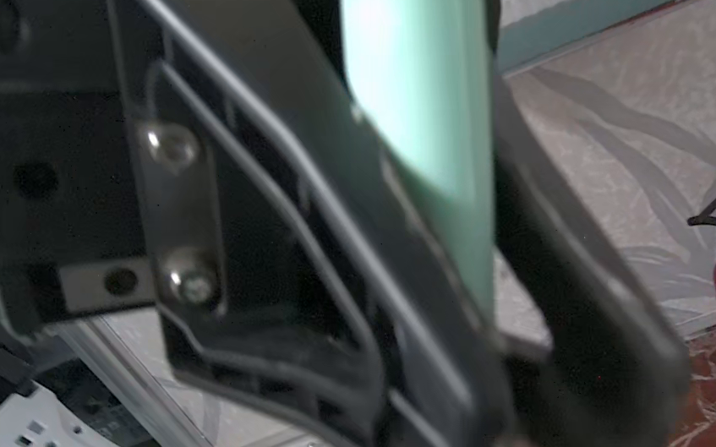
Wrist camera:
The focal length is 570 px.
camera to pixel <233, 89> distance pls
(Unit: m)
=> Approximately 0.073 metres.
Depth reading at pixel <252, 316>? (Unit: m)
=> Approximately 0.097 metres.
Find the depth of pixel <146, 97>. (Unit: m)
=> Approximately 0.095 metres.
distance from camera to pixel <270, 97>? (Unit: m)
=> Approximately 0.070 metres.
In this picture, how far from the camera is pixel <560, 63>? (Unit: m)
=> Approximately 0.545 metres.
How far off is pixel <117, 198> from whoever took this picture? (Unit: m)
=> Approximately 0.111 metres.
